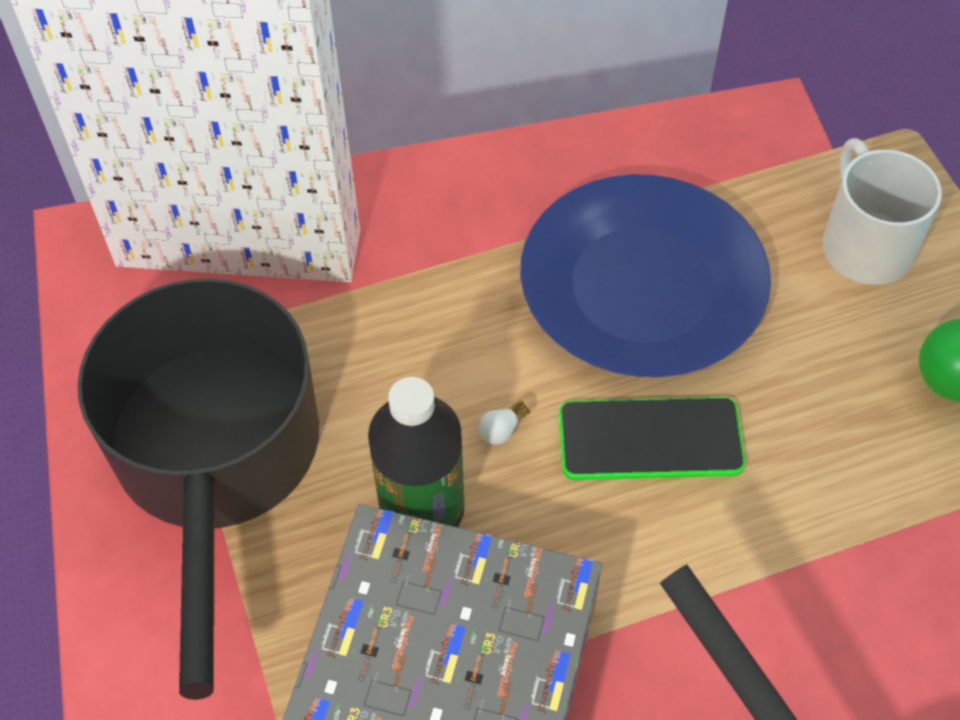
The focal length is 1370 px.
### Please verify whether the lens is less than 70 cm from the phone at (651, 438).
[A] No [B] Yes
[A]

### What's the camera depth reading for the pot at (205, 410)?
[A] 109.6 cm [B] 51.6 cm
[A]

### How far into the scene is the plate at (645, 275), counting from the camera?
[A] 116.3 cm [B] 54.9 cm [C] 37.8 cm [D] 79.9 cm
[A]

### distance the plate at (645, 275) and pixel (944, 269)
[A] 16.3 cm [B] 25.6 cm [C] 40.4 cm
[B]

